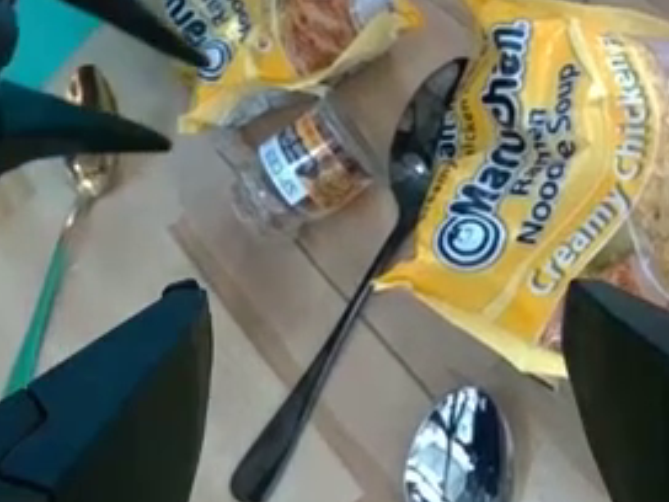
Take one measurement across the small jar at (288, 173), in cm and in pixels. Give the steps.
Actual size ≈ 5.7 cm
Edge pixels: (234, 191), (365, 148)
Size in pixels = sqrt((365 - 234)^2 + (191 - 148)^2) = 138 px
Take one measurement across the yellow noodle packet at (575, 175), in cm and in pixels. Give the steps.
Actual size ≈ 13.1 cm
Edge pixels: (519, 366), (625, 10)
Size in pixels = sqrt((625 - 519)^2 + (366 - 10)^2) = 371 px
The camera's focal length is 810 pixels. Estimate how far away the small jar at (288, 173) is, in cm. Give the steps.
Distance = focal length * actual size / size in pixels = 810 * 5.7 / 138 = 33.5 cm
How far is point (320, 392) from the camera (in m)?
0.33
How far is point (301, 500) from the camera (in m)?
0.33
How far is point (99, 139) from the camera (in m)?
0.32
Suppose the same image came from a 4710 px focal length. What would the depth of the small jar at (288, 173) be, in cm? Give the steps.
Distance = focal length * actual size / size in pixels = 4710 * 5.7 / 138 = 194.5 cm
